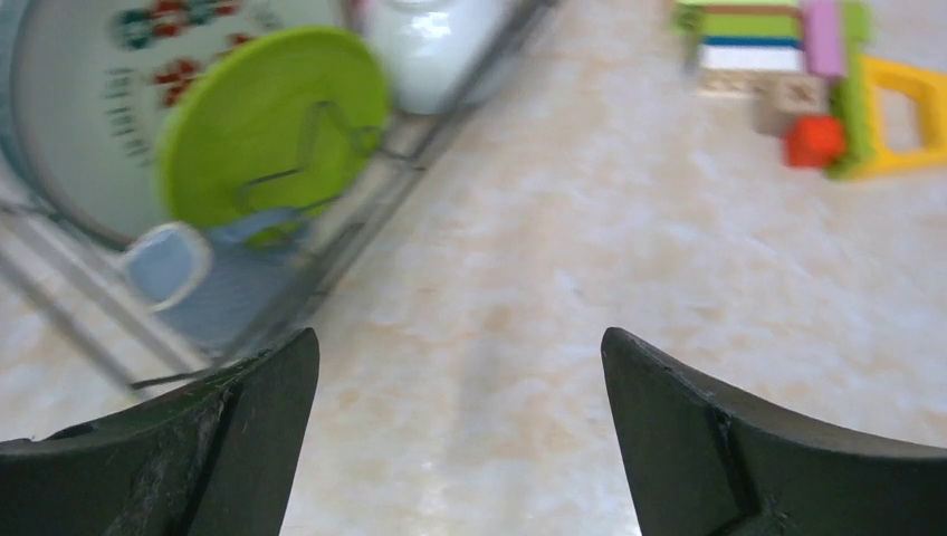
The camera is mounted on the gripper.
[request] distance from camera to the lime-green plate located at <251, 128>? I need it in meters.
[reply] Approx. 0.256 m.
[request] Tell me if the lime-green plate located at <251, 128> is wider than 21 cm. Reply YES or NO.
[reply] NO.
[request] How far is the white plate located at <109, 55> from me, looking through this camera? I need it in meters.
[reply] Approx. 0.229 m.
